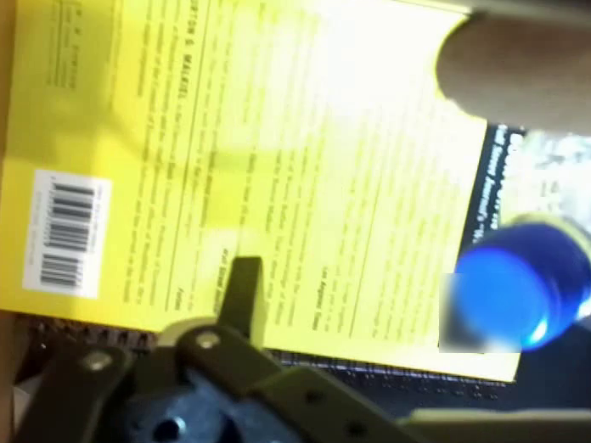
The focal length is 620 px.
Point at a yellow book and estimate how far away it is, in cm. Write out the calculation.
Position in the image: (246, 149)
Edges: (8, 124), (470, 191)
Apparent span = √((470 − 8)² + (191 − 124)²) = 467 px
Real span ≈ 17.5 cm
Depth = focal length × real span ÷ apparent span = 620 × 17.5 ÷ 467 = 23.2 cm
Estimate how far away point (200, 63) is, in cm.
22.6
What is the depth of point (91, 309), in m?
0.245
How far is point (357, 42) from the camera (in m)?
0.225
